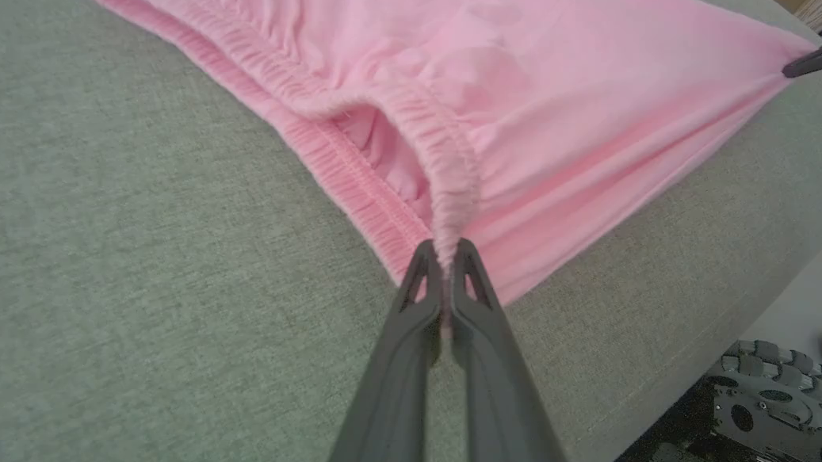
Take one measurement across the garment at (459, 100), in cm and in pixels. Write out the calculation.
Physical size: about 26.9 cm
Opposite edges: (118, 13), (699, 162)
Apparent size = sqrt((699 - 118)^2 + (162 - 13)^2) = 600 px
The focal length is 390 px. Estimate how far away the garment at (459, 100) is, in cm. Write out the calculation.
Depth = focal length * physical size / apparent size = 390 * 26.9 / 600 = 17.5 cm
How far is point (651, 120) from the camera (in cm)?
19.2
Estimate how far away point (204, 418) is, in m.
0.111
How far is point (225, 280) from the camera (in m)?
0.126
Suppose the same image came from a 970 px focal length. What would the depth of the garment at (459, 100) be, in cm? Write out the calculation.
Depth = focal length * physical size / apparent size = 970 * 26.9 / 600 = 43.5 cm
